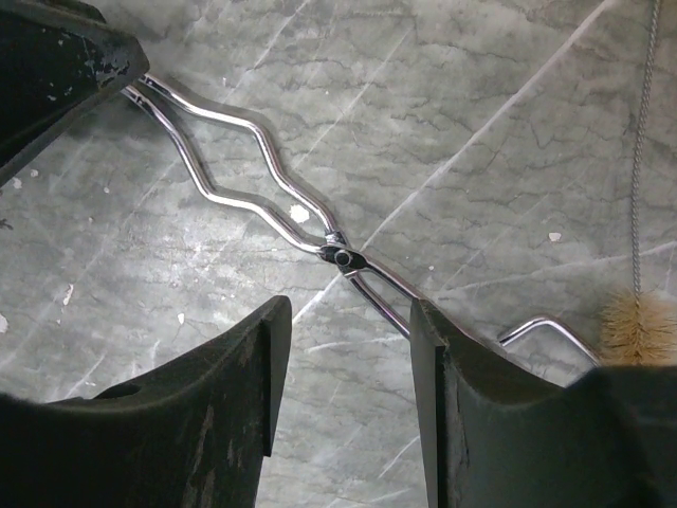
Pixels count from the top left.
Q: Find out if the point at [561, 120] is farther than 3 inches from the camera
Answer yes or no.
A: yes
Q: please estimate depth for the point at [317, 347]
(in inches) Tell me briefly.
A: The point at [317, 347] is at a depth of 7.6 inches.
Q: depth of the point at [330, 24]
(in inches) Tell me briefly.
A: Along the camera's viewing axis, the point at [330, 24] is 6.2 inches out.
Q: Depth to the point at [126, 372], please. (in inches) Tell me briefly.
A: Along the camera's viewing axis, the point at [126, 372] is 8.2 inches out.
